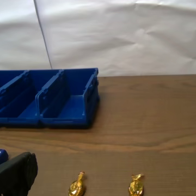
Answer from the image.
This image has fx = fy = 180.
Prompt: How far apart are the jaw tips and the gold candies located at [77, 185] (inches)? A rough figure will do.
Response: 8 inches

